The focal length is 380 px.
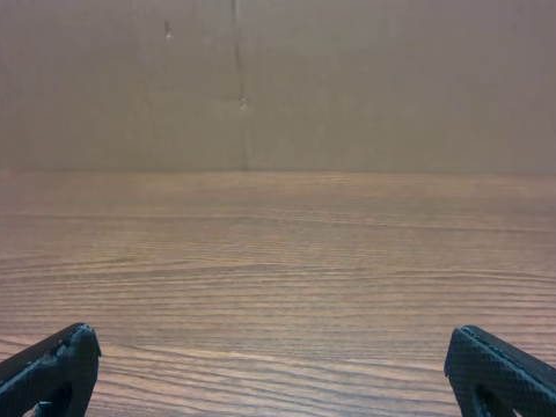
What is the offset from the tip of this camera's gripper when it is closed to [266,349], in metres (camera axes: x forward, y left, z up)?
(0.220, 0.008, -0.083)

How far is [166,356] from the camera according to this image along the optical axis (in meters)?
0.310

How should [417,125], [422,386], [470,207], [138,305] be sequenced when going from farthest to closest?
[417,125] > [470,207] > [138,305] > [422,386]

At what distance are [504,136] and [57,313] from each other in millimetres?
630

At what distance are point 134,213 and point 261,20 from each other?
324mm

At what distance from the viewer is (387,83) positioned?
54.9 cm

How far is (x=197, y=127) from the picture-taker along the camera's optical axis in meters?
0.609

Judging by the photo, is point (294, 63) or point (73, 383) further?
point (294, 63)

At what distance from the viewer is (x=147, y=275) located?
1.327ft

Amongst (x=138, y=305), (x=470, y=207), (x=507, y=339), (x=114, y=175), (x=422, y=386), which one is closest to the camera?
(x=422, y=386)

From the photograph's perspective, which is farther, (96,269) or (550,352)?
(96,269)

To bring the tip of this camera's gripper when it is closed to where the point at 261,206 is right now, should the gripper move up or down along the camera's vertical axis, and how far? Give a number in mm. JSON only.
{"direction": "up", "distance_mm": 37}

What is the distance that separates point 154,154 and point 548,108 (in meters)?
0.612

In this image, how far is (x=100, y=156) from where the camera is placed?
650 mm

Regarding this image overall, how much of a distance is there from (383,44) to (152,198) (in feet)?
1.317

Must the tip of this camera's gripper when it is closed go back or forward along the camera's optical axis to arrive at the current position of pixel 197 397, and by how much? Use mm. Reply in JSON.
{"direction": "forward", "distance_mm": 182}

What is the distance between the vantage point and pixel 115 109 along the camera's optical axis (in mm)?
604

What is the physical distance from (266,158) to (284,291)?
30.0 cm

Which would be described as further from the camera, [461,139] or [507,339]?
[461,139]

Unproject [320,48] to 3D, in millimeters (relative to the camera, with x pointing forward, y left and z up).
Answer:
(534, -60, 228)

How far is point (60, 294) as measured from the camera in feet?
1.248

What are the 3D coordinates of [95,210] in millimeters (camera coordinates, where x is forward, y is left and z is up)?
(536, 263, -2)

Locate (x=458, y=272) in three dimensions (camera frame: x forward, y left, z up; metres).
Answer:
(0.391, -0.186, -0.067)

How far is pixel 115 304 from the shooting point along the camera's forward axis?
366mm

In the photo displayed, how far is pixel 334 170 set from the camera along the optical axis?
62.4 centimetres

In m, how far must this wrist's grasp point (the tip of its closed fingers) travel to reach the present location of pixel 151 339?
0.267

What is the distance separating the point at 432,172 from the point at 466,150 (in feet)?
0.191
